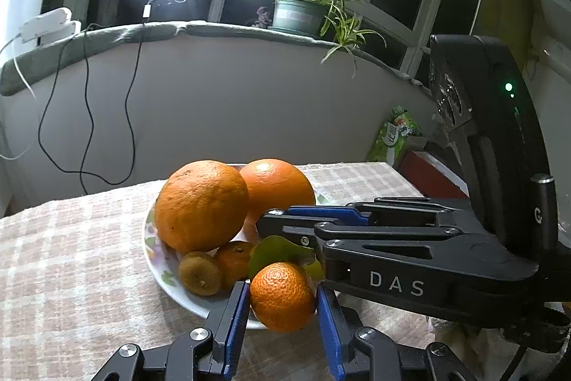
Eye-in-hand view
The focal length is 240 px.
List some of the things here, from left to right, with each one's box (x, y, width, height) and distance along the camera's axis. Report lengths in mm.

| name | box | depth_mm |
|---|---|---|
| white floral plate | [142, 190, 190, 139] | 156 |
| large orange citrus fruit | [154, 161, 94, 92] | 142 |
| brown kiwi | [178, 251, 44, 45] | 138 |
| large orange citrus fruit | [241, 159, 74, 63] | 191 |
| large orange citrus fruit | [250, 263, 65, 69] | 108 |
| potted spider plant | [321, 8, 65, 70] | 378 |
| green snack bag | [367, 107, 54, 59] | 781 |

